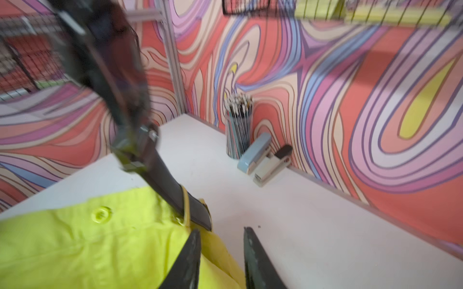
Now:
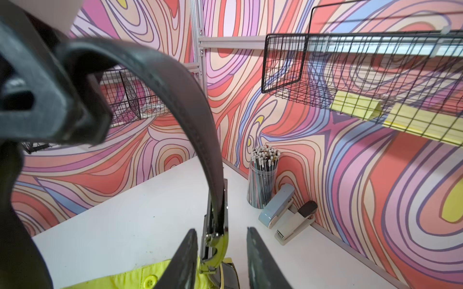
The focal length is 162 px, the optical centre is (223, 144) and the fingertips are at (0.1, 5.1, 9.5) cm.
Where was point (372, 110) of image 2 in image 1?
[334, 4]
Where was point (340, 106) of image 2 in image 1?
[305, 7]
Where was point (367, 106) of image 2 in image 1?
[329, 1]
